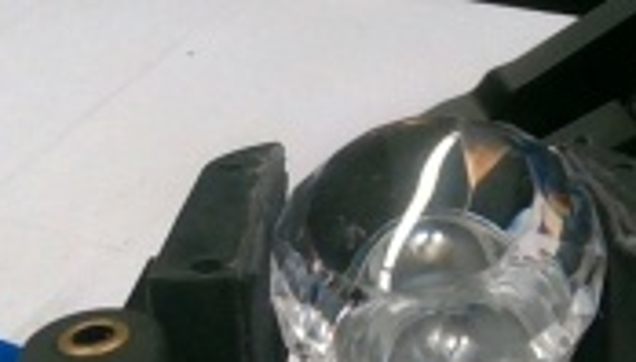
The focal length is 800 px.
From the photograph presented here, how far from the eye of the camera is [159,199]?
341mm

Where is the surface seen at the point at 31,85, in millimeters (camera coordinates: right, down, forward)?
(-145, -47, 423)

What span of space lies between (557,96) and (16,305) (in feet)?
0.69

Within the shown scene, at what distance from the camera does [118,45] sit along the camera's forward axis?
0.46 m

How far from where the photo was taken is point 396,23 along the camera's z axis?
18.76 inches

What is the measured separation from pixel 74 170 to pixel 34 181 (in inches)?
0.68

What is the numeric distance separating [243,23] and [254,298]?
414 mm

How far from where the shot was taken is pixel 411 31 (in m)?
0.47

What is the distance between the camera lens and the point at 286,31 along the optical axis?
18.57 inches

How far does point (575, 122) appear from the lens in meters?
0.16

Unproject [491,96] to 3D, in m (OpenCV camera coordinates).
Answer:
(0.037, -0.017, 0.167)

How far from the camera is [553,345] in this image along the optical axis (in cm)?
7.9

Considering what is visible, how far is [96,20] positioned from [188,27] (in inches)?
2.17

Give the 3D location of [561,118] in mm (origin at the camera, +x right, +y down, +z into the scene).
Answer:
(53, -13, 170)

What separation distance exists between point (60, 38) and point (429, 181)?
16.54 inches

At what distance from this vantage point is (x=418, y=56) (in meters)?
0.44

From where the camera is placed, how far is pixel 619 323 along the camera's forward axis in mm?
82
